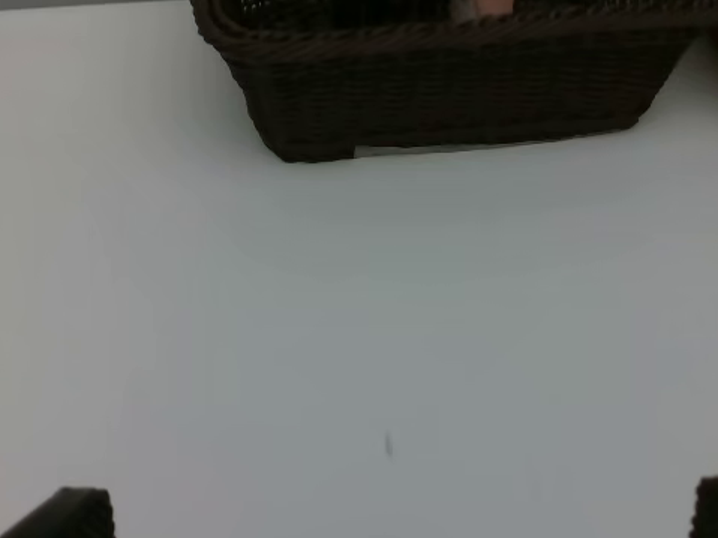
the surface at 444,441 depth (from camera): 0.427 m
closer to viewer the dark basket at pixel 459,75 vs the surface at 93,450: the surface at 93,450
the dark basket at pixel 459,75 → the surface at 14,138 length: 0.269 m
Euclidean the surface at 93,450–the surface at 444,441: 0.162 m
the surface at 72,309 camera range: 0.473 m
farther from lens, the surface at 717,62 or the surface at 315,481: the surface at 717,62
